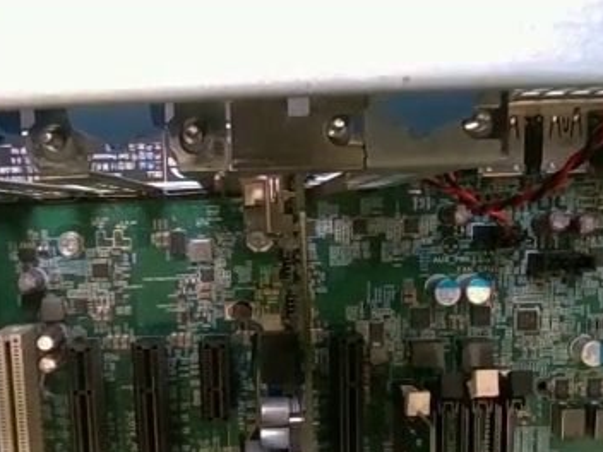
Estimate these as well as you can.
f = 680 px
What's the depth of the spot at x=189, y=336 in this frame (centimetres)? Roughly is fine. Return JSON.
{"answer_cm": 21}
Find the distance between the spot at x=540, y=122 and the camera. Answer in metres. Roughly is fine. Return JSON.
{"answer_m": 0.20}
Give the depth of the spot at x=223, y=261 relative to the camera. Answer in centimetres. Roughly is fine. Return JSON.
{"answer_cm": 21}
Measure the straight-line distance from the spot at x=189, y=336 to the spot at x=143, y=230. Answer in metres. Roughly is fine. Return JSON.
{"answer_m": 0.04}
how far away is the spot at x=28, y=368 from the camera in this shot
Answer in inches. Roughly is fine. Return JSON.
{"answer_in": 8}
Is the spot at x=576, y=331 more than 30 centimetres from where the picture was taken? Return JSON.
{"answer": false}
